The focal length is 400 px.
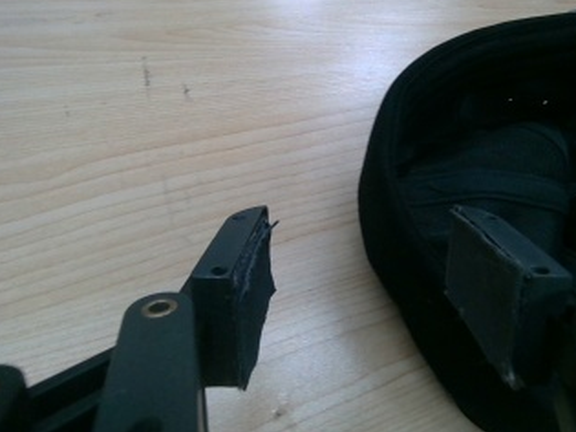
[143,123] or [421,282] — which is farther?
[143,123]

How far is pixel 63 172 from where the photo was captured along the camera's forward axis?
19.2cm

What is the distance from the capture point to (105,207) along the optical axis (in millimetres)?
182

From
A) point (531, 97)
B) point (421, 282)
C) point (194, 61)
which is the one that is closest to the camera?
point (421, 282)

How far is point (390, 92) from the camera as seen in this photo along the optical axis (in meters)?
0.151

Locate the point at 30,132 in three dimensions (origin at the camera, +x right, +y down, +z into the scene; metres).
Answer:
(-0.128, -0.041, 0.205)

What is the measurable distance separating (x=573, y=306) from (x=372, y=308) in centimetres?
10.2

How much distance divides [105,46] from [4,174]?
0.107m

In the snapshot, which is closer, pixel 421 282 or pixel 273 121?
pixel 421 282

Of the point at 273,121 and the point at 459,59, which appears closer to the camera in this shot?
the point at 459,59

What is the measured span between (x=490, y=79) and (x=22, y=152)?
0.230 m

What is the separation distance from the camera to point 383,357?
0.496 ft

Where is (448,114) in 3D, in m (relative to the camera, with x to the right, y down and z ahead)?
(0.081, -0.051, 0.192)

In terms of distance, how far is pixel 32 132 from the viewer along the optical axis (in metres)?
0.205

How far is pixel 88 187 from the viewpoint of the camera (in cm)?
18.8

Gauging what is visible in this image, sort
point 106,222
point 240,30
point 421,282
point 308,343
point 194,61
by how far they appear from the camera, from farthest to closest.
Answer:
point 240,30, point 194,61, point 106,222, point 308,343, point 421,282

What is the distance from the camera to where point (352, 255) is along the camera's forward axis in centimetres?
17.7

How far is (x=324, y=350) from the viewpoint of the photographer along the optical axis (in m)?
0.152

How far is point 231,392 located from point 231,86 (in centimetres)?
16.9

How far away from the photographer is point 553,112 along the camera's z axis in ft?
0.687

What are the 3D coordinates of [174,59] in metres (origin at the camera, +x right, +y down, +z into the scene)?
(-0.069, -0.097, 0.248)

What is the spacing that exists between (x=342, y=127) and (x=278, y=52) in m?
0.079

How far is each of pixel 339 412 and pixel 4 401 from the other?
0.112m
